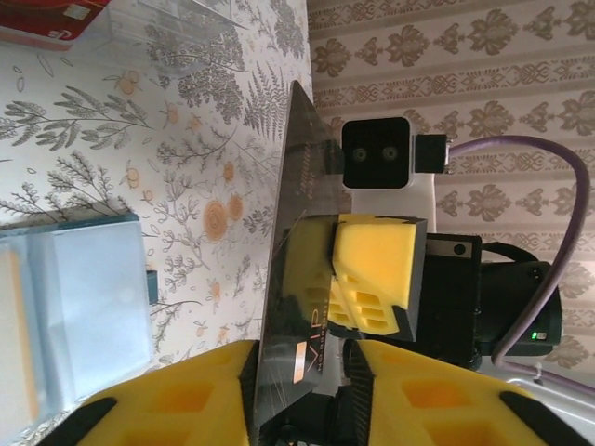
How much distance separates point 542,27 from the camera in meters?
0.555

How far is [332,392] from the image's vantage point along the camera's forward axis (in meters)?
0.508

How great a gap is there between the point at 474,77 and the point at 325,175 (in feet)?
1.975

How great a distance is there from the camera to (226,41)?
365mm

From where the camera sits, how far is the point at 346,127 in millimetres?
217

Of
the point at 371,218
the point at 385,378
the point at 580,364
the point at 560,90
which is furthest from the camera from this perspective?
the point at 580,364

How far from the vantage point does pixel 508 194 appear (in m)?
0.616

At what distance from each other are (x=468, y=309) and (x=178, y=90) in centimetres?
26.6

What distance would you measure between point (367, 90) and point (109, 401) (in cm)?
68.0

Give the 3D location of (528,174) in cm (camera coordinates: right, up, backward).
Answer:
(38.0, 8.2, -59.9)

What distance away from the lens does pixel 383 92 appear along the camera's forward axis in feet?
2.150

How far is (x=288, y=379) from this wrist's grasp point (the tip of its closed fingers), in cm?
0.9

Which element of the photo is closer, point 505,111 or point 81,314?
point 81,314

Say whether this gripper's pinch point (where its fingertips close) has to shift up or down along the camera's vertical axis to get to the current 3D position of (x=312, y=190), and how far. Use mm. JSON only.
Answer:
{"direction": "up", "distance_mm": 44}

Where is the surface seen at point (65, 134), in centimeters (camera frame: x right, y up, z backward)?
(-13.4, 5.1, -20.4)

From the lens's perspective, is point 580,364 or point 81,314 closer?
point 81,314

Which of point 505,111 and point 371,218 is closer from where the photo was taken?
point 371,218

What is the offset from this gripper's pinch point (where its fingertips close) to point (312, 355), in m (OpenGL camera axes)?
(0.002, -0.008, -0.023)

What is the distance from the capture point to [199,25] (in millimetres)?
322

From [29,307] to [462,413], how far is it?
0.648ft

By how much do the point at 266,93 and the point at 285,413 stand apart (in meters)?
0.416

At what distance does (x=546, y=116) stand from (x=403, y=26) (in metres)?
0.278

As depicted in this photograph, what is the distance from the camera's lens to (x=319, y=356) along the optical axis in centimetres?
12.3

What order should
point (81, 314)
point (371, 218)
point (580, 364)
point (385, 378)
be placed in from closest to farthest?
point (385, 378) → point (371, 218) → point (81, 314) → point (580, 364)

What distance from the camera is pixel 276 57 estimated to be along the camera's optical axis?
484mm

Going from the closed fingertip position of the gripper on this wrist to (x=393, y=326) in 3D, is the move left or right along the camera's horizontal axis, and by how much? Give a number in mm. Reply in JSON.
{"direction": "right", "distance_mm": 38}

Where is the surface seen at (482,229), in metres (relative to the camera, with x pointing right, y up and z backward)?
(0.325, -0.011, -0.641)
